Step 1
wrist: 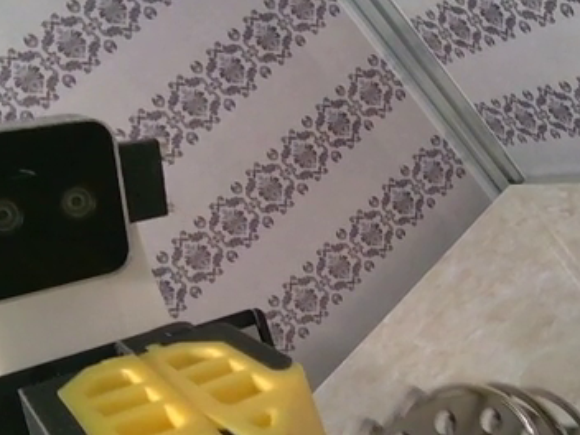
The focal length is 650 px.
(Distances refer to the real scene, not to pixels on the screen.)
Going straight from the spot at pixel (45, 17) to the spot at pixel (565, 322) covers 23.9 inches.
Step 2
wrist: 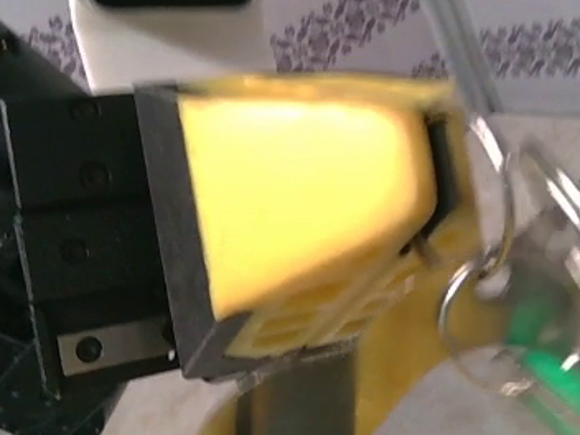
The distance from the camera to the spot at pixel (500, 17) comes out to 32.7 inches.
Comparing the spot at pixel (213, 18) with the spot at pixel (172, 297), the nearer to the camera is the spot at pixel (172, 297).
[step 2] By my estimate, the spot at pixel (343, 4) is 32.7 inches from the camera.
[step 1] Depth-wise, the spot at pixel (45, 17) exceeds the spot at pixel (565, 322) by 6.6 inches.
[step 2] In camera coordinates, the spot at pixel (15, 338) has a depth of 9.5 inches.
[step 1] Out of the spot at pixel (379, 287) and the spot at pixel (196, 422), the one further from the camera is the spot at pixel (379, 287).
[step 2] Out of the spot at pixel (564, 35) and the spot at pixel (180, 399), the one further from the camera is the spot at pixel (564, 35).
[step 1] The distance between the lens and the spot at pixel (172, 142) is 29.6 inches.
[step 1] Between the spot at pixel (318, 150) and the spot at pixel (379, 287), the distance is 7.6 inches.
